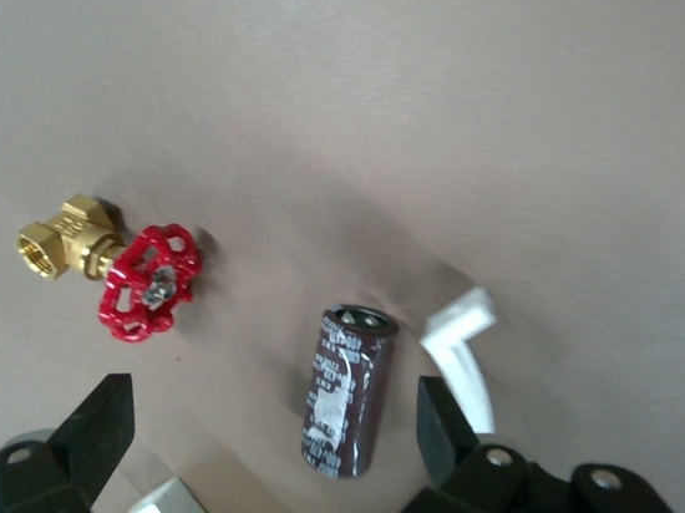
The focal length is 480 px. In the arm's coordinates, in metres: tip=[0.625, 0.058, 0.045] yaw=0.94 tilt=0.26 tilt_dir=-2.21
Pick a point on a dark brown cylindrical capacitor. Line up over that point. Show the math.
Dark brown cylindrical capacitor: pixel (345, 391)
Where the gripper would land: (311, 351)
Gap right in the picture ~ 0.021 m
Gap up in the picture ~ -0.005 m
Picture right, in the arm's axes = (cos(yaw), sin(yaw)) = (cos(0.94), sin(0.94)) = (0.590, 0.808)
Picture up, in the arm's axes = (-sin(yaw), cos(yaw)) = (-0.808, 0.590)
Move = gap right * picture right + gap up * picture up = 0.021 * (0.590, 0.808) + (-0.005) * (-0.808, 0.590) = (0.016, 0.014) m
New position = tip + move = (0.625, 0.058) + (0.016, 0.014) = (0.641, 0.072) m
Distance to move = sqrt(0.016**2 + 0.014**2) = 0.021 m
Lined up before the move (within 0.02 m)? 0.021 >= 0.02, so no
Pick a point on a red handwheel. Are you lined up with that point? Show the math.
Red handwheel: pixel (113, 269)
Where the gripper would land: (311, 351)
Gap right in the picture ~ -0.062 m
Gap up in the picture ~ 0.044 m
Picture right, in the arm's axes = (cos(yaw), sin(yaw)) = (cos(0.94), sin(0.94)) = (0.590, 0.808)
Picture up, in the arm's axes = (-sin(yaw), cos(yaw)) = (-0.808, 0.590)
Move = gap right * picture right + gap up * picture up = -0.062 * (0.590, 0.808) + 0.044 * (-0.808, 0.590) = (-0.072, -0.024) m
New position = tip + move = (0.625, 0.058) + (-0.072, -0.024) = (0.553, 0.034) m
Distance to move = sqrt((-0.072)**2 + (-0.024)**2) = 0.076 m
Lined up (within 0.02 m)? 0.076 >= 0.02, so no
